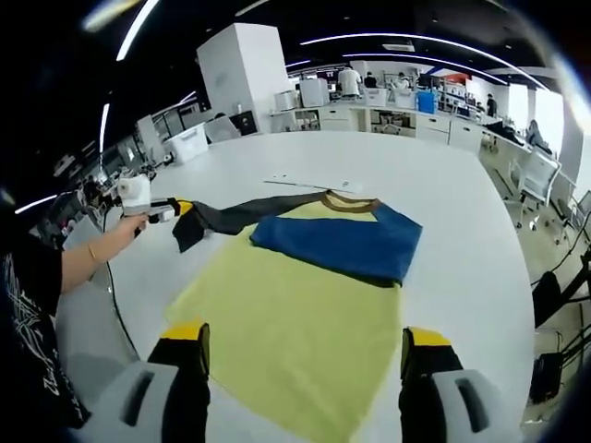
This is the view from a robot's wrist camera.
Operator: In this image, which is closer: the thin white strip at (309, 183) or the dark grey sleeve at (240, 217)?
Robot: Going with the dark grey sleeve.
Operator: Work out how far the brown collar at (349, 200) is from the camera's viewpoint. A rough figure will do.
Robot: About 43 cm from the camera.
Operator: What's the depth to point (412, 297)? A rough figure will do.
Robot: Maybe 24 cm.
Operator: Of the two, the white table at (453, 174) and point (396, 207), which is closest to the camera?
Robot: The nearer one is point (396, 207).
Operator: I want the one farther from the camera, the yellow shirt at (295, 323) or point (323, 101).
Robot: The farther one is point (323, 101).
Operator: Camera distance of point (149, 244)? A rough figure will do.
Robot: About 46 cm.
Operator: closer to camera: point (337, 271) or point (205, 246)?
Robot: Point (337, 271) is nearer.
